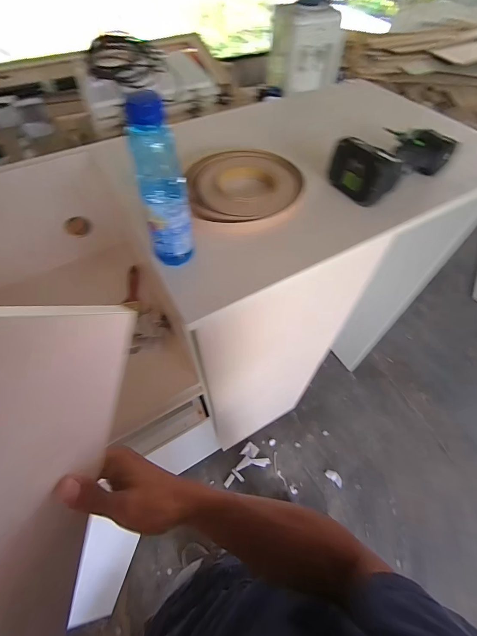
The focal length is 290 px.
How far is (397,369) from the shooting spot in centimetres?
155.8

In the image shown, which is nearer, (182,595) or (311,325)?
(182,595)

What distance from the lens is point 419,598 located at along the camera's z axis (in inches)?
11.02

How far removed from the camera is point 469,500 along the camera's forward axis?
1.242m

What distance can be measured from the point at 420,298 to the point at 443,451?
81.1cm

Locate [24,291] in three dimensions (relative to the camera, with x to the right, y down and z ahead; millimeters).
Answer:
(-625, -80, 831)

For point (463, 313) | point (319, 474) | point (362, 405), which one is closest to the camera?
point (319, 474)

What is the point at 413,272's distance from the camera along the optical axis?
3.153ft

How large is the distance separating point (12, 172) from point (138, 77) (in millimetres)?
739

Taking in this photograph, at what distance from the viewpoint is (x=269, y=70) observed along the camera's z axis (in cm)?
148.1

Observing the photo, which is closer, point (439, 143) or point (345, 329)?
point (439, 143)

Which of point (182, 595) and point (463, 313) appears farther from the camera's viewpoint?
point (463, 313)

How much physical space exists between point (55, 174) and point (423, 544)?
6.052 ft

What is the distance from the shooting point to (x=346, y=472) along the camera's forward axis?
1.302 m

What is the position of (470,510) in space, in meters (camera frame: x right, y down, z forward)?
(0.951, 0.786, 1.224)

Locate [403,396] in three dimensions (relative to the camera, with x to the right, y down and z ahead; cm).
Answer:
(81.1, 37.9, 143.8)

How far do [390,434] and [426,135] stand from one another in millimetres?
1297

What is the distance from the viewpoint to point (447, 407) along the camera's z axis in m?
1.444

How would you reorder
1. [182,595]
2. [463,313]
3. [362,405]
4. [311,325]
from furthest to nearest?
[463,313]
[362,405]
[311,325]
[182,595]

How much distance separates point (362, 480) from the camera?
1276 millimetres

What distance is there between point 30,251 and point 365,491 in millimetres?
1520

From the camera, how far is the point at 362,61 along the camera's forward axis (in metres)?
1.882

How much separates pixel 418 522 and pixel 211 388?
120.0cm
